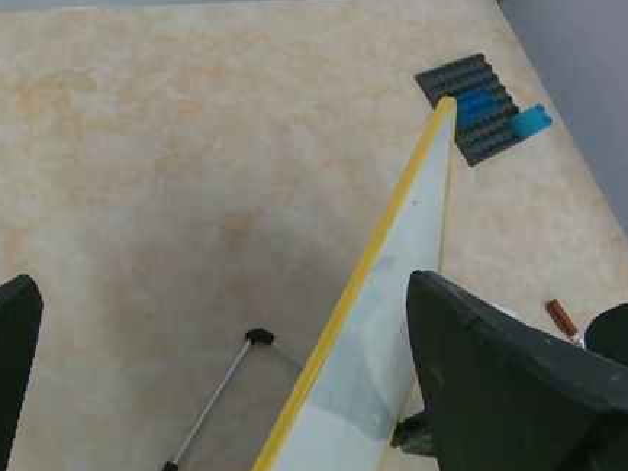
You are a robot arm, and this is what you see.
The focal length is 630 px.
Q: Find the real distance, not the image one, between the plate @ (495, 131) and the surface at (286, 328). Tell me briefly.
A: Looks like 401mm.
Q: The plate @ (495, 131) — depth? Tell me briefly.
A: About 802mm.
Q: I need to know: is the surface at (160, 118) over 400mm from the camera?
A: yes
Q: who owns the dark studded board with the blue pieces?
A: there's no way to tell from the photo who owns it.
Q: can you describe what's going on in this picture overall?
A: it's a view down onto a tan, marble-patterned surface, with dark gripper parts poking in at the sides. a long white panel with yellow edges runs up through the middle, and there's a dark studded board with blue pieces near the top right. there are also some thin metal rods with black fittings lower down and a small brown-handled item on the right.
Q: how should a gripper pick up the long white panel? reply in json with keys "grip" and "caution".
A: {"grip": "close gently on the two opposite yellow edges, or pinch across its thickness if there's room", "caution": "lift slowly and keep it from swinging into the metal rods or the studded board"}
